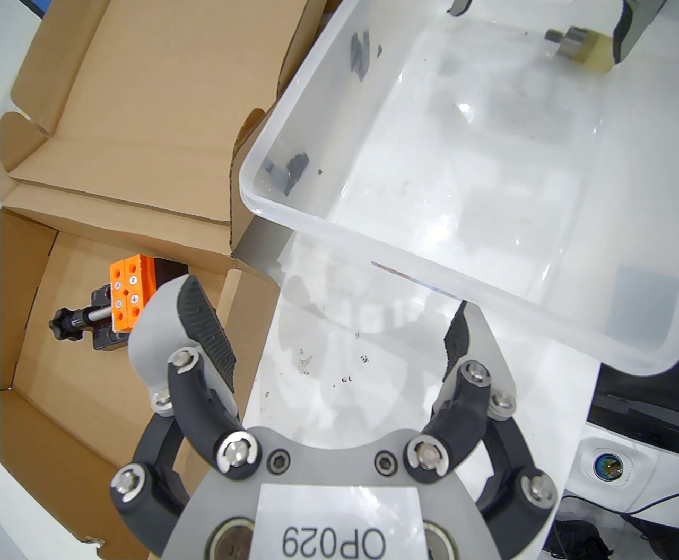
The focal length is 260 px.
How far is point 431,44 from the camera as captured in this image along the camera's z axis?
223 millimetres

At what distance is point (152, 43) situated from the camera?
234 mm

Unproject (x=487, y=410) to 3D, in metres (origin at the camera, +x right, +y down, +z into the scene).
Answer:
(0.046, 0.036, 0.071)

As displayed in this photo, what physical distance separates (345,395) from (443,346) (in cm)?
8.1

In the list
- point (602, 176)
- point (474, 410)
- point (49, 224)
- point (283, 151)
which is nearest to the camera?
point (474, 410)

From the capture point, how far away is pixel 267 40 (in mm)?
199

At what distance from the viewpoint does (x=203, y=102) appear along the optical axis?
0.209 metres

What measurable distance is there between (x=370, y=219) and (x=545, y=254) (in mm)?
129

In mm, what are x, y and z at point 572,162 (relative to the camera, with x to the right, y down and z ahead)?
(188, -94, 183)

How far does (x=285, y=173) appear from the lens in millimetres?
155

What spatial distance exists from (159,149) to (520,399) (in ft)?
1.120

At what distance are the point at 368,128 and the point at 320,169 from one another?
71mm

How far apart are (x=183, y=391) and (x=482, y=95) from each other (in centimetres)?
29.1

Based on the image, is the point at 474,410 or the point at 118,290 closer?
the point at 474,410

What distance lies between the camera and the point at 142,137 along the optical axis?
224 mm

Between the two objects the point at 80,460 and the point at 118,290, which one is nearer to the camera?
the point at 118,290

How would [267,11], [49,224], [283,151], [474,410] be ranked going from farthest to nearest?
[49,224] > [267,11] > [283,151] > [474,410]

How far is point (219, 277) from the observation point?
231 mm

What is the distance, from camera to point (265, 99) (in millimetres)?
193

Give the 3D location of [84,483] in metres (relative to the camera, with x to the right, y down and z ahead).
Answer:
(-0.208, 0.171, 0.195)

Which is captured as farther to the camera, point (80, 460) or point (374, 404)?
point (80, 460)

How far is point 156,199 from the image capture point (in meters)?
0.182

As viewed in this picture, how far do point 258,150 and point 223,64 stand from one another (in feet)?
0.486
